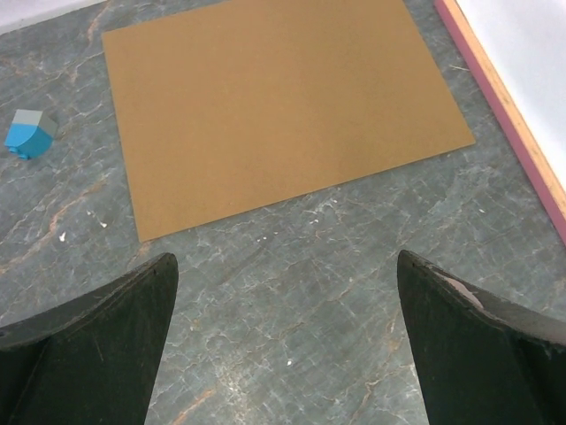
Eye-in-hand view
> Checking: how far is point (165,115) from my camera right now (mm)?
476
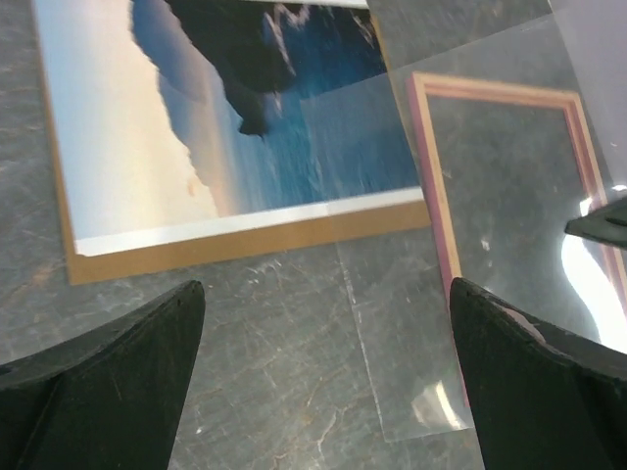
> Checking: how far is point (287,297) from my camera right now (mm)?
458
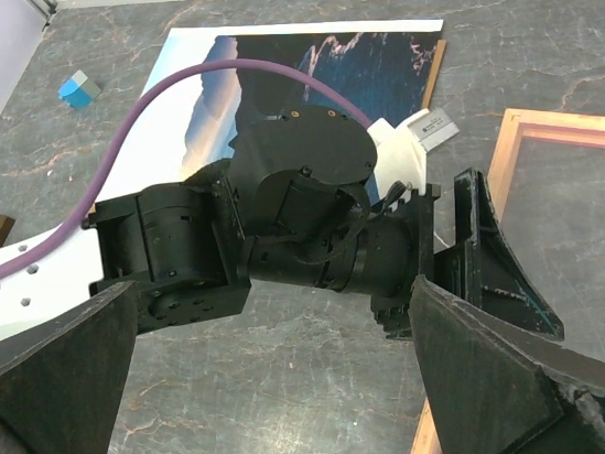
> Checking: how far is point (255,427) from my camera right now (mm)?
443
